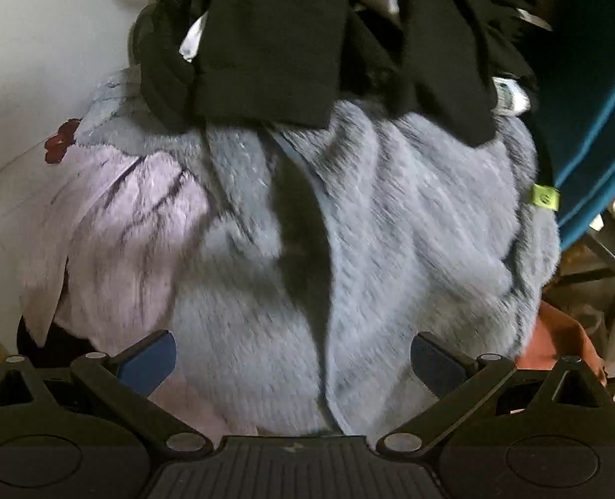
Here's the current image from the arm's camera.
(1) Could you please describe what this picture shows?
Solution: A close view of several garments bunched together, including a fuzzy grey one in the middle, a pale pink one on the left and black fabric at the top, with a black two-sided gripper at the bottom edge.
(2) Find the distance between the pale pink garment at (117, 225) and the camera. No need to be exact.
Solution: Depth: 29 cm.
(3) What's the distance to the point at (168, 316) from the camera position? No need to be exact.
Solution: It's roughly 27 cm from the lens.
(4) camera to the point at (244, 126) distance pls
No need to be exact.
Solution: The camera is 26 cm from the point at (244, 126).
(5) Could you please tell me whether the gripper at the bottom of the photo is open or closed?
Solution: The gripper is open.
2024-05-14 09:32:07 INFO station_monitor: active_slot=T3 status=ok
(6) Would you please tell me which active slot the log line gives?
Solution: Slot T3
